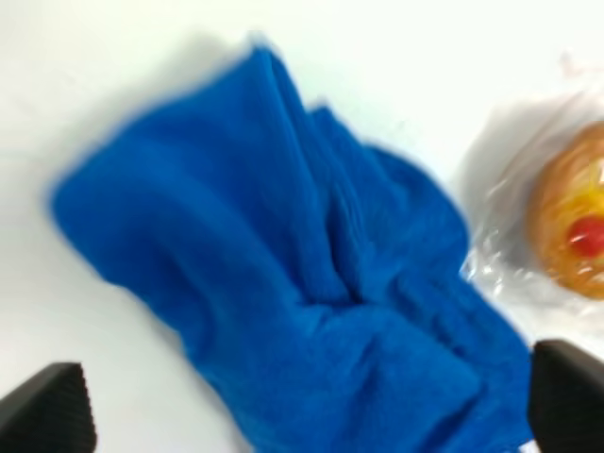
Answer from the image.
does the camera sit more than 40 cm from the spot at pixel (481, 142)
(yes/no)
no
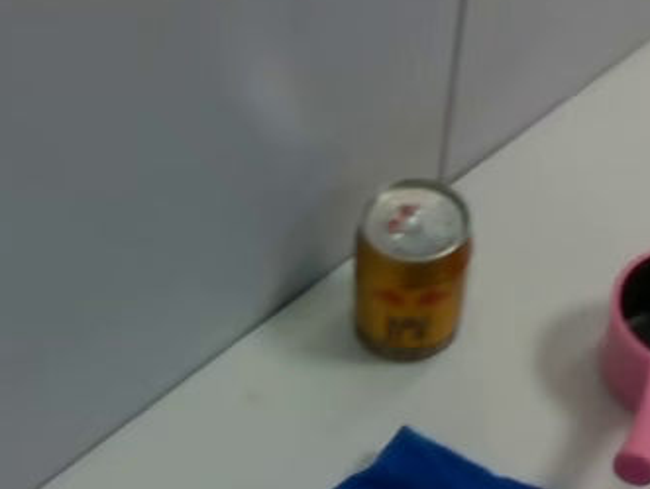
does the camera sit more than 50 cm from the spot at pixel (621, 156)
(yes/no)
yes
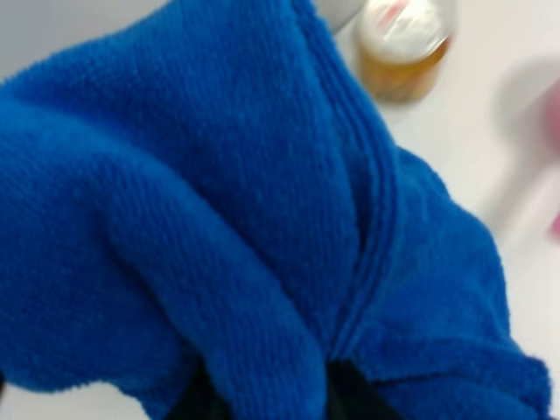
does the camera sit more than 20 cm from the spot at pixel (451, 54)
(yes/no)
yes
